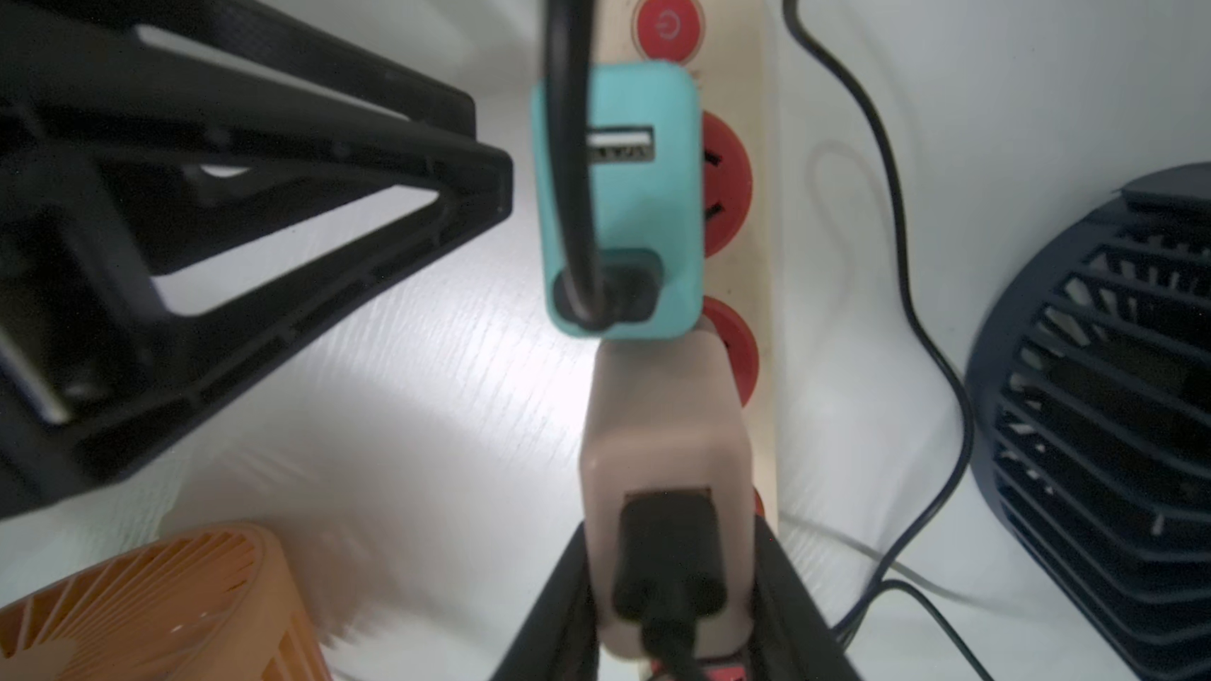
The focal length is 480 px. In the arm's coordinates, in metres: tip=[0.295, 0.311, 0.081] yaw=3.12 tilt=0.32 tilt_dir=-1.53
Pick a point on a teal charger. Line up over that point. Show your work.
Teal charger: pixel (642, 98)
Going straight down, the gripper lands at: (670, 546)
Offset right in the image ≈ -0.005 m
Offset up in the image ≈ 0.077 m
Image right, in the arm's axes = (cos(yaw), sin(yaw)) = (cos(3.12), sin(3.12)) = (-1.000, 0.022)
Image up, in the arm's axes = (-sin(yaw), cos(yaw)) = (-0.022, -1.000)
Move = offset right × image right + offset up × image up = -0.005 × (-1.000, 0.022) + 0.077 × (-0.022, -1.000) = (0.003, -0.077) m
Goal = tip + move = (0.295, 0.311) + (0.003, -0.077) = (0.298, 0.234) m
Distance to move = √(0.003² + (-0.077)²) = 0.077 m
Lined up already (within 0.02 m)? 0.077 ≥ 0.02, so no
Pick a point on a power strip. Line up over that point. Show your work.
Power strip: pixel (680, 1)
Going straight down, the gripper lands at: (670, 546)
Offset right in the image ≈ 0.001 m
Offset up in the image ≈ 0.106 m
Image right, in the arm's axes = (cos(yaw), sin(yaw)) = (cos(3.12), sin(3.12)) = (-1.000, 0.022)
Image up, in the arm's axes = (-sin(yaw), cos(yaw)) = (-0.022, -1.000)
Move = offset right × image right + offset up × image up = 0.001 × (-1.000, 0.022) + 0.106 × (-0.022, -1.000) = (-0.003, -0.106) m
Goal = tip + move = (0.295, 0.311) + (-0.003, -0.106) = (0.292, 0.205) m
Distance to move = √((-0.003)² + (-0.106)²) = 0.106 m
Lined up already (within 0.02 m)? 0.106 ≥ 0.02, so no
